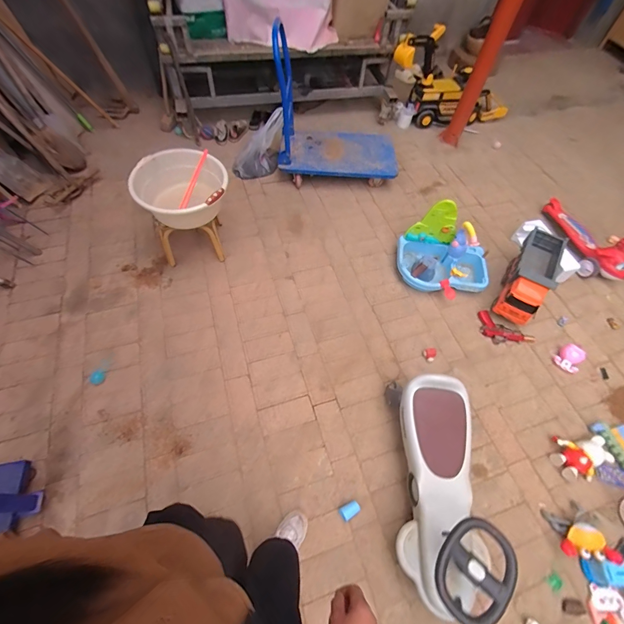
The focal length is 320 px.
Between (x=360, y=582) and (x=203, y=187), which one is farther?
(x=203, y=187)

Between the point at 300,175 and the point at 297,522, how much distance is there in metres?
1.818

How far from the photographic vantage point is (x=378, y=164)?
1982 millimetres

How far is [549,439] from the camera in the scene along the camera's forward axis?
52.15 inches

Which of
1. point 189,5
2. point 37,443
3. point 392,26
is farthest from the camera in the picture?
point 392,26

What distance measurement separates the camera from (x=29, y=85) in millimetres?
1810

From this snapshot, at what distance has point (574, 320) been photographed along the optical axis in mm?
1623

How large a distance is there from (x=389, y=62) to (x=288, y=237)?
5.002 feet

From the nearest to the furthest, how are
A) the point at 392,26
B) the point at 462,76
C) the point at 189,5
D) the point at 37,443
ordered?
the point at 37,443 < the point at 189,5 < the point at 392,26 < the point at 462,76

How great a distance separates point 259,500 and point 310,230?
4.538ft

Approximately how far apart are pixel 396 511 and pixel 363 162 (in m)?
1.844

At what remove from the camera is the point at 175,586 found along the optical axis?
272 mm

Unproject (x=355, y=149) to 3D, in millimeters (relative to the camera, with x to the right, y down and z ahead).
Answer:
(278, -1049, 2028)

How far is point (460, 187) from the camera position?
6.872 feet

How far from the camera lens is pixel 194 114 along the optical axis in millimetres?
2100

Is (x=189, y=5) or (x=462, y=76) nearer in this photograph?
(x=189, y=5)

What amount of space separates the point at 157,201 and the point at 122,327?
619mm

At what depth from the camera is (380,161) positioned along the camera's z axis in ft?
6.551

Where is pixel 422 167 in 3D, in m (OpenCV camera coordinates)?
(0.766, -1.003, 2.181)

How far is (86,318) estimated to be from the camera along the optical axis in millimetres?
1478

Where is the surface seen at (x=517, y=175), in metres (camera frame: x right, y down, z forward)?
(1.396, -0.930, 2.150)

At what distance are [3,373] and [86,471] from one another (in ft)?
1.886

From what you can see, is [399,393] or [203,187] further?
[203,187]
